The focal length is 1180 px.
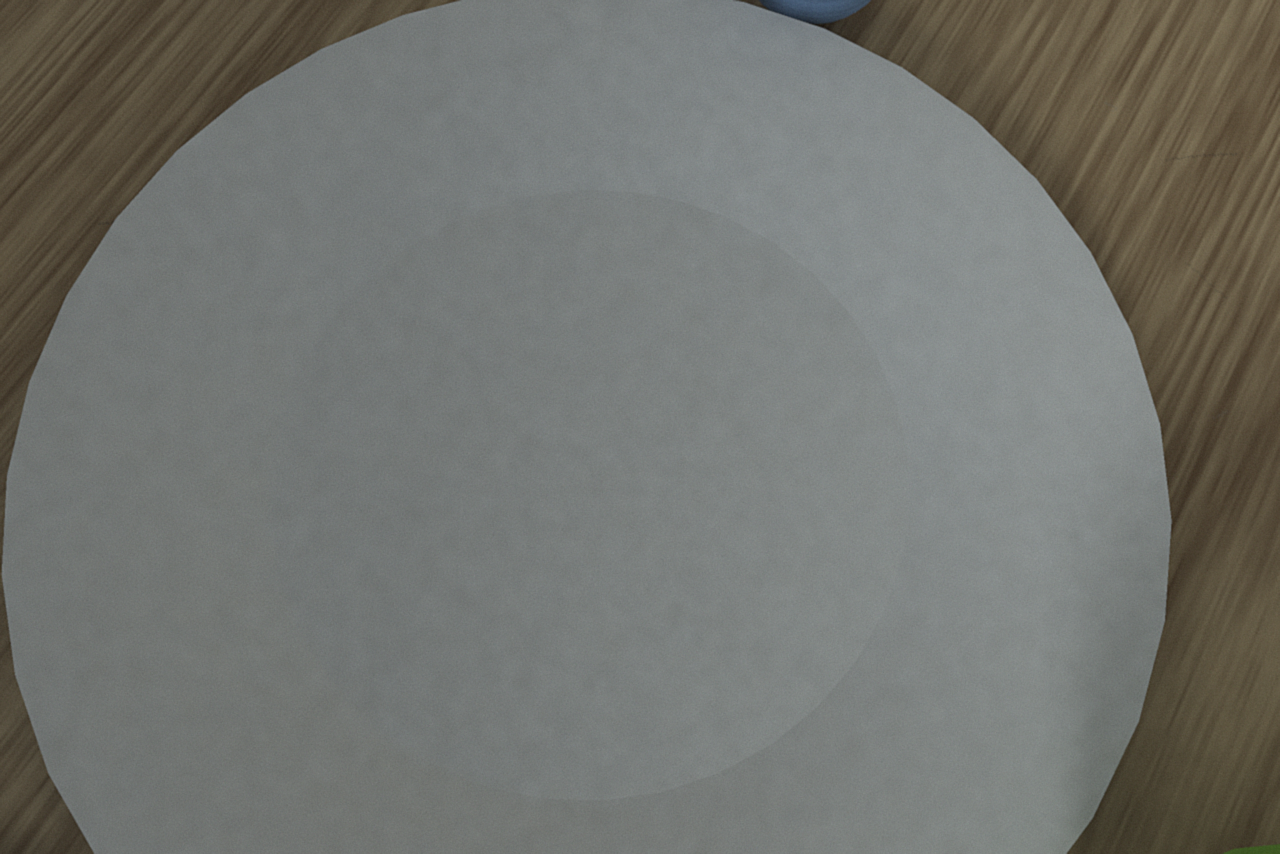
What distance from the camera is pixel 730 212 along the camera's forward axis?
11.86 inches

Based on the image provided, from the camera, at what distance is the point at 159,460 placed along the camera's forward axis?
272 millimetres

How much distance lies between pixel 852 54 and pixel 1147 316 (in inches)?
3.92

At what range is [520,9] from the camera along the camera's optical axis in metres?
0.31

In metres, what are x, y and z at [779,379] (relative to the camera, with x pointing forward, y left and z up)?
(0.286, -0.034, 0.011)

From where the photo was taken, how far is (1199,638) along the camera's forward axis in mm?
268

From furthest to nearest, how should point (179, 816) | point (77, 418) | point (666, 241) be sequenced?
point (666, 241) → point (77, 418) → point (179, 816)

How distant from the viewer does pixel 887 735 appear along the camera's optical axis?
25.2cm

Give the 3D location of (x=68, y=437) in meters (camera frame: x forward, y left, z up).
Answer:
(0.270, 0.130, -0.002)

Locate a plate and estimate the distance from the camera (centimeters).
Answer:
[587, 463], 27.8 centimeters

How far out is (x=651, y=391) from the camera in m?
0.28

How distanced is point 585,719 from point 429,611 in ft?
0.14

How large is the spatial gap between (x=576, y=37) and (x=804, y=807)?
0.20 meters

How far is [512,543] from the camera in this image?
0.892 ft

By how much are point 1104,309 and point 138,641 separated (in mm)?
231

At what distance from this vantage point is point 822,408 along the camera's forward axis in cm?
28.3

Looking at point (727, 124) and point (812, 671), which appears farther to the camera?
point (727, 124)

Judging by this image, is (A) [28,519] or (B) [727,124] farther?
(B) [727,124]
